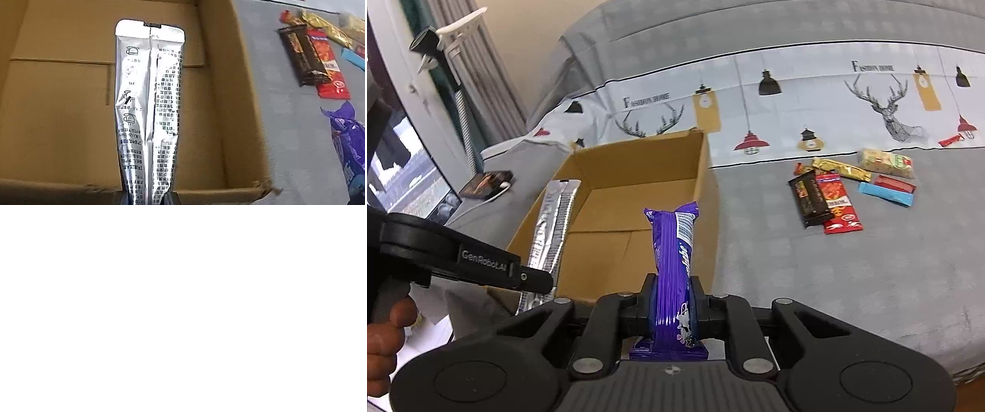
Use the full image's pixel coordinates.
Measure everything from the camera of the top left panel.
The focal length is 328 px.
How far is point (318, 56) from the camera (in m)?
0.469
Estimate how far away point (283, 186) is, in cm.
38.3
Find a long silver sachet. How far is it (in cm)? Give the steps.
Position in the image: (149, 109)
Edges: (118, 154), (176, 157)
Size in pixels = sqrt((176 - 118)^2 + (157 - 154)^2) = 58 px
Actual size ≈ 2.8 cm
Distance = focal length * actual size / size in pixels = 328 * 2.8 / 58 = 15.8 cm
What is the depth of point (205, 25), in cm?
44.4
